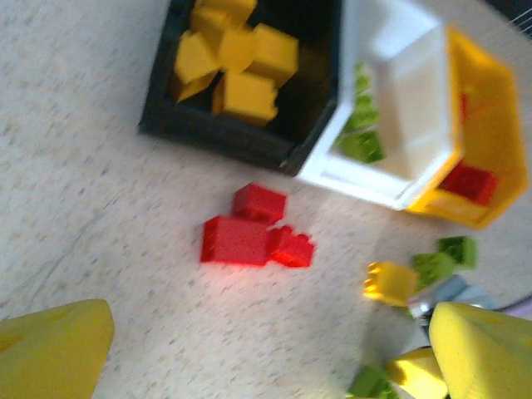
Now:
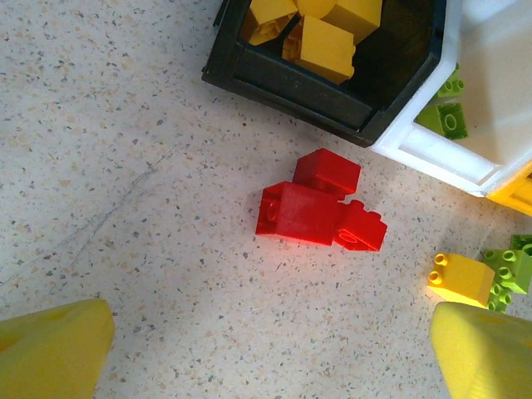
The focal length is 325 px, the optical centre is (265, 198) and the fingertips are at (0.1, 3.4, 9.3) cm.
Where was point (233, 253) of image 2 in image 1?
[179, 282]
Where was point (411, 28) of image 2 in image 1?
[322, 72]
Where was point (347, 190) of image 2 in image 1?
[277, 217]
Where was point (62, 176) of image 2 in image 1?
[14, 229]
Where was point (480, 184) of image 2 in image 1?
[397, 198]
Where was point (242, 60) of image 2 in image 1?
[170, 116]
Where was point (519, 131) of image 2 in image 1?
[424, 151]
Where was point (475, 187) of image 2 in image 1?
[394, 202]
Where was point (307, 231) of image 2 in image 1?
[243, 257]
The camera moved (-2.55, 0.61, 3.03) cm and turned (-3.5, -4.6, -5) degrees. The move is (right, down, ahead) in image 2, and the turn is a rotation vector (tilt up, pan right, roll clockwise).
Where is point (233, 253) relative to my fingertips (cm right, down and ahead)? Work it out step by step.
Match in image 1: (179, 282)
Lens distortion: small
Corrected for the turn = (179, 282) rotated by (3.5, 4.6, 5) degrees = (201, 253)
Shift in x = 201 - 233 = -32 px
Pixels from centre = 201 - 265 = -64 px
Depth = (focal length * move right - pixels from centre * move ahead) / shift = (325 * (-2.55) - (-64) * 3.03) / (-32) = (-828.75 - (-193.92)) / (-32) = -634.83 / (-32) = 19.8 cm
Right of the camera = (x - centre x) * depth / focal length = (233 - 265) * 19.8 / 325 = -1.9 cm
Down from the camera = (y - centre y) * depth / focal length = (253 - 198) * 19.8 / 325 = 3.4 cm
From the fingertips = (right, down, depth) - fingertips = (-1.9, 3.4, 19.8) - (0.1, 3.4, 9.3) = (-2.0, 0.0, 10.5) cm
Between the fingers? no
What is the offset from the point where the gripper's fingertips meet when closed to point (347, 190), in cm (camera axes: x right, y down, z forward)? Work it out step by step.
Match in image 1: (277, 217)
Lens distortion: small
Corrected for the turn = (277, 217) rotated by (3.5, 4.6, 5) degrees = (302, 199)
Shift in x = 302 - 347 = -45 px
Pixels from centre = 302 - 265 = 37 px
Depth = (focal length * move right - pixels from centre * move ahead) / shift = (325 * (-2.55) - 37 * 3.03) / (-45) = (-828.75 - 112.11) / (-45) = -940.86 / (-45) = 20.9 cm
Right of the camera = (x - centre x) * depth / focal length = (347 - 265) * 20.9 / 325 = 5.3 cm
Down from the camera = (y - centre y) * depth / focal length = (190 - 198) * 20.9 / 325 = -0.5 cm
From the fingertips = (right, down, depth) - fingertips = (5.3, -0.5, 20.9) - (0.1, 3.4, 9.3) = (5.2, -3.9, 11.6) cm
Between the fingers? no
